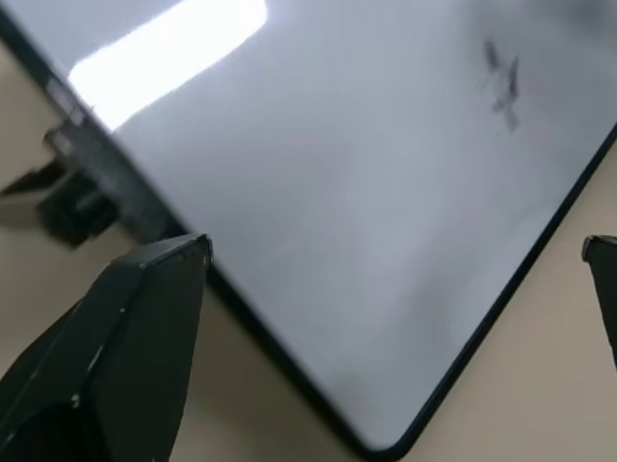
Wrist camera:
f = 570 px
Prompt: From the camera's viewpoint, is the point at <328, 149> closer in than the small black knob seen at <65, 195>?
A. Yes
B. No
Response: B

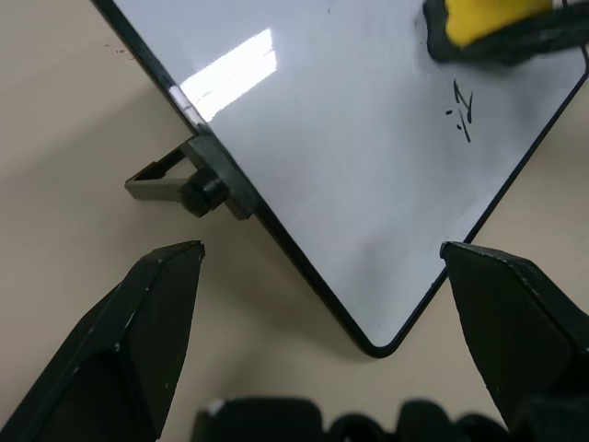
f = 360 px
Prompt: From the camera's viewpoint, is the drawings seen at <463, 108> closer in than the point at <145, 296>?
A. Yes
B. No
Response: B

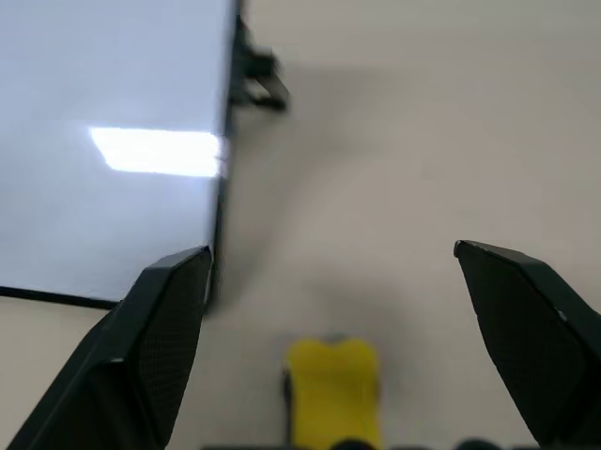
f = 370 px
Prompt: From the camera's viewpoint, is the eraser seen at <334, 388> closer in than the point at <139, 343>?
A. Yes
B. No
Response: B

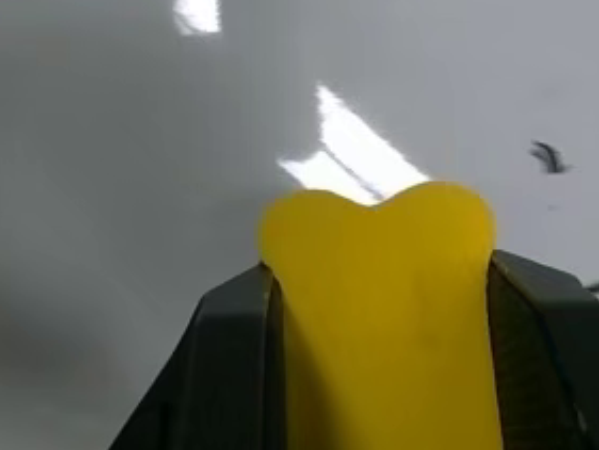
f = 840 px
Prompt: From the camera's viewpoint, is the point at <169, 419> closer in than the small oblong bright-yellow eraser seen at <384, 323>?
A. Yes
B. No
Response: A

